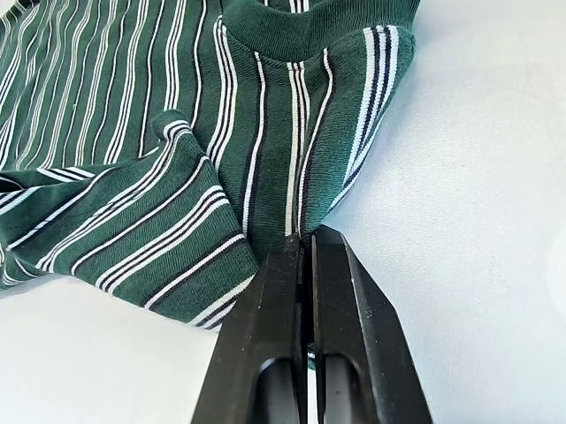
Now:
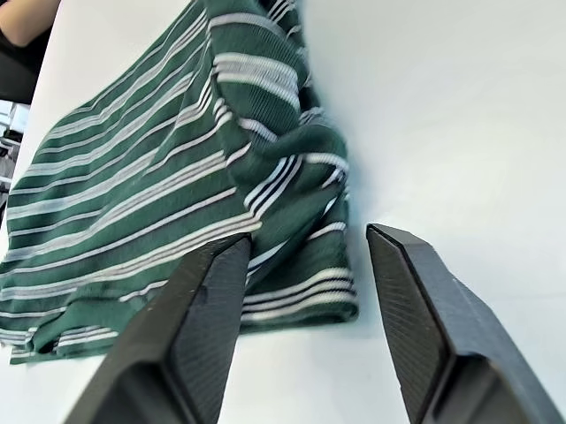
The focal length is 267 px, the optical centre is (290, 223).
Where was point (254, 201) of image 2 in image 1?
moved
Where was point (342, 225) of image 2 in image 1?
moved
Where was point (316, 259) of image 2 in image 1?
moved
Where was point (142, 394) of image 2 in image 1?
on the gripper
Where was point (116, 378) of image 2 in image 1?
on the gripper
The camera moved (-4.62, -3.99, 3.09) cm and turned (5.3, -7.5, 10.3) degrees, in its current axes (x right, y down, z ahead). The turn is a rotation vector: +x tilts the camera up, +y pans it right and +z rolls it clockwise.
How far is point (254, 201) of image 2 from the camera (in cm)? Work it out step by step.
In image 1: it moved, so can't triangulate
Estimated depth ≈ 11.4 cm
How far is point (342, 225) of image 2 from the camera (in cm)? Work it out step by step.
In image 1: it moved, so can't triangulate
Estimated depth ≈ 10.2 cm
